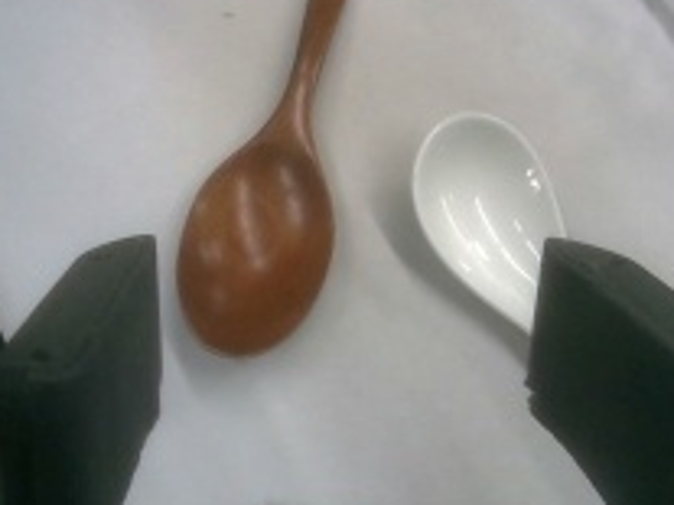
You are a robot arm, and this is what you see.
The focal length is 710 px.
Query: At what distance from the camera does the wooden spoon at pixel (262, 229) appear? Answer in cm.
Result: 18.9 cm.
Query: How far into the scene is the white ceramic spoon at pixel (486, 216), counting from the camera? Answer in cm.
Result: 20.6 cm.
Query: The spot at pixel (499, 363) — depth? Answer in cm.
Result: 20.7 cm.
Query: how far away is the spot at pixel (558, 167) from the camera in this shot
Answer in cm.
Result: 23.0 cm.
